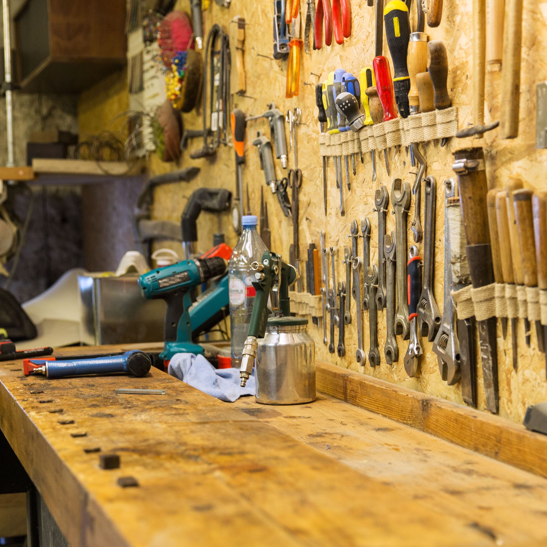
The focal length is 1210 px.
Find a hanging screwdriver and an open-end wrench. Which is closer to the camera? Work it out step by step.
Hanging screwdriver: at (322, 129), depth ≈ 220.5 cm
Open-end wrench: at (446, 325), depth ≈ 179.4 cm
Compare the depths: 179.4 < 220.5
Closer to the camera: open-end wrench
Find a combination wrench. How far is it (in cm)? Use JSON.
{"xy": [401, 254], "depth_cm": 191.2}
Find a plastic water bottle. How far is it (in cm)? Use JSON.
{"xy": [243, 283], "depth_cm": 227.6}
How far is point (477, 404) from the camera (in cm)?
175.4
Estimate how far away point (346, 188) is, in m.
2.131
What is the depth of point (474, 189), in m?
1.695
